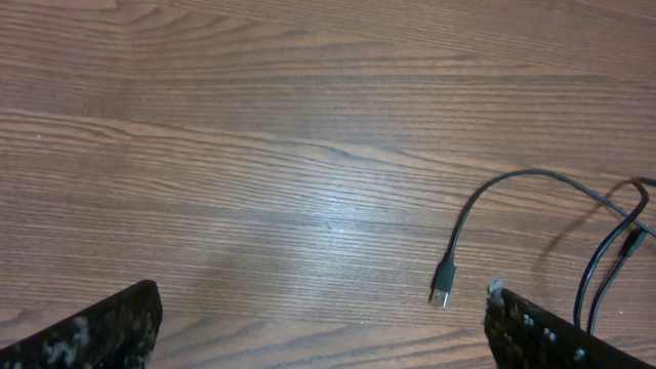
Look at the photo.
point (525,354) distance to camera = 0.079 m
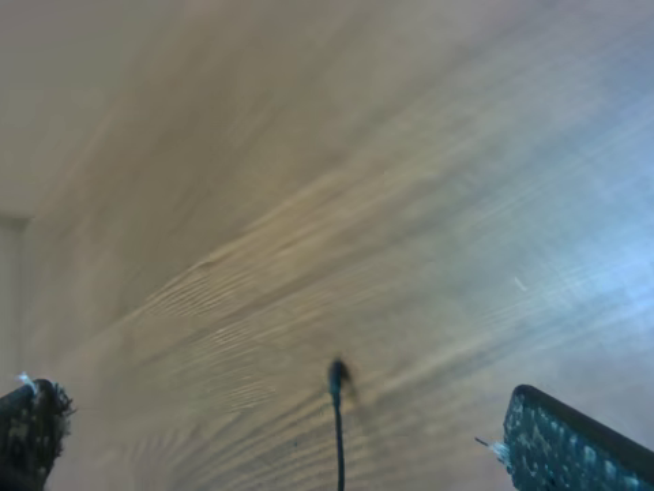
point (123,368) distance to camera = 0.566 m
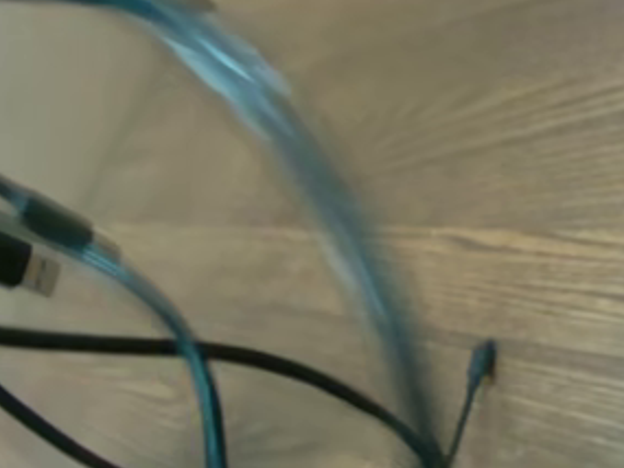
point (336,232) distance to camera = 0.566 m
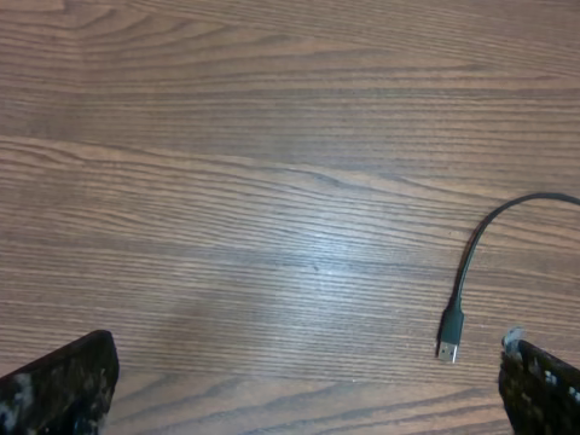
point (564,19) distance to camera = 0.374 m
